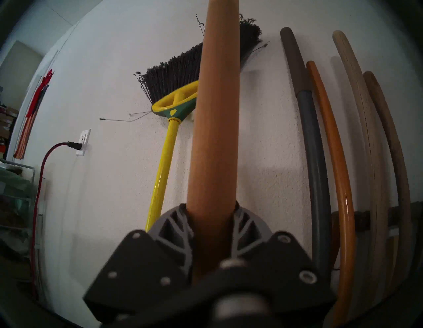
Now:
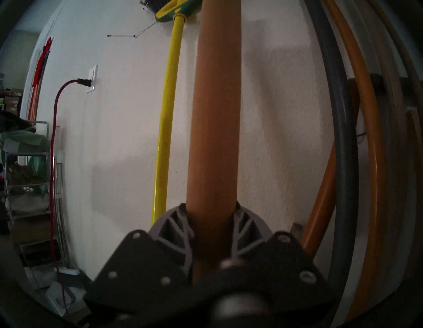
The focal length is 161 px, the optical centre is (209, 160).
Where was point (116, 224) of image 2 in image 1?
hidden
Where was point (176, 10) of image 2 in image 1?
[171, 112]
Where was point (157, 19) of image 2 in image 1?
[153, 112]
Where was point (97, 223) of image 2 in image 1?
[74, 288]
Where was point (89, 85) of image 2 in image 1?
[79, 148]
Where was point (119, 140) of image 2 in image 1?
[102, 219]
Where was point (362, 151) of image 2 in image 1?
[337, 276]
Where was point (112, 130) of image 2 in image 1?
[96, 206]
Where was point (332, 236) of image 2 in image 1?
out of view
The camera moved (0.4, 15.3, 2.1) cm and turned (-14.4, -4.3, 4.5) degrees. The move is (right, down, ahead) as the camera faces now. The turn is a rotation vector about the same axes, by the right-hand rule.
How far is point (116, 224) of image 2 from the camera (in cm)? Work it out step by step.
Same point in image 1: hidden, so can't triangulate
Depth ≈ 53.9 cm
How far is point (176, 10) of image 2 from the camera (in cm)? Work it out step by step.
Same point in image 1: (171, 112)
Lens distortion: too large to triangulate
Depth ≈ 32.2 cm
